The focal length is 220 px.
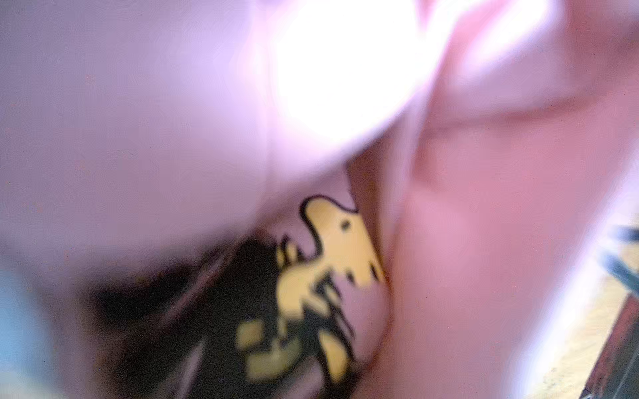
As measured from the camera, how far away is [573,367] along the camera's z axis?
0.465 metres

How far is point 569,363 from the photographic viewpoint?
0.450m
